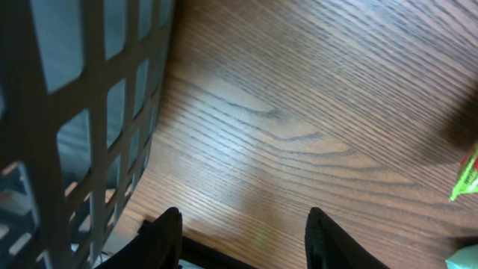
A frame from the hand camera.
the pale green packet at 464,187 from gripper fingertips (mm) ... 161
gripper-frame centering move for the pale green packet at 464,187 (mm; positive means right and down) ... 148, 28
